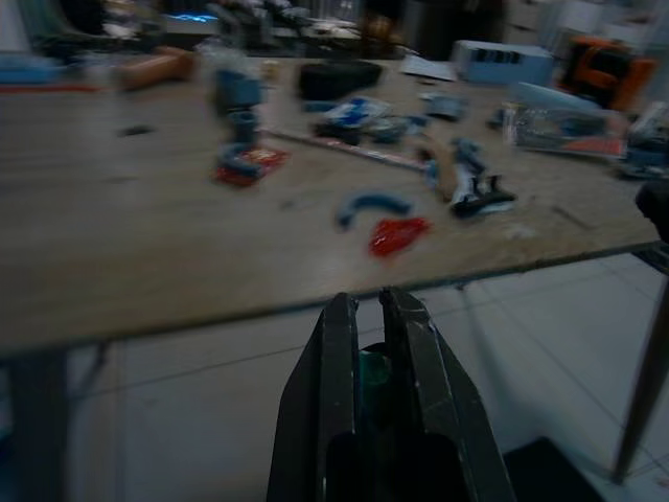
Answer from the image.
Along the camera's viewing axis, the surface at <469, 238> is 35.0 cm out.
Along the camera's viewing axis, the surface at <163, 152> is 42.8 cm out.
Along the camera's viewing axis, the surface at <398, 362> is 8.4 cm out.
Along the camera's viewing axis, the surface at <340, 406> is 6.8 cm out.
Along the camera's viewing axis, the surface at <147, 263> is 28.5 cm out.
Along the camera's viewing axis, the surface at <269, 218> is 34.5 cm out.
